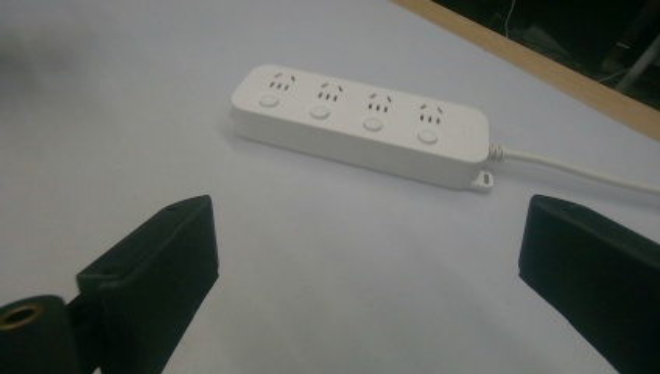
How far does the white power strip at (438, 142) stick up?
1.3 inches
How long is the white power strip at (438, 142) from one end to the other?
7.8 inches
